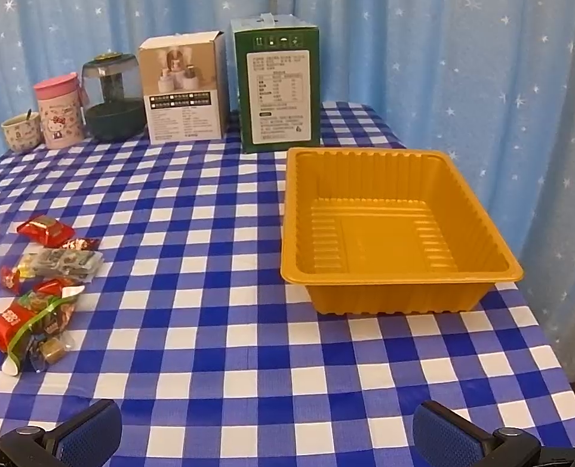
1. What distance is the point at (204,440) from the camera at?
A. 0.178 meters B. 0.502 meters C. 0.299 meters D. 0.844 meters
C
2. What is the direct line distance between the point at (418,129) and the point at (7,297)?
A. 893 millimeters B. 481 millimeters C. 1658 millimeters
A
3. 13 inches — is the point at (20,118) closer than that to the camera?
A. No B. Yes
A
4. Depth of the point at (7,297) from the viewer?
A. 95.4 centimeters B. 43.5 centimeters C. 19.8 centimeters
B
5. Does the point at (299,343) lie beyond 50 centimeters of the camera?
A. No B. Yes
A
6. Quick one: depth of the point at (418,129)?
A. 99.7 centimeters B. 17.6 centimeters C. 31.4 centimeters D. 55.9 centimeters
A
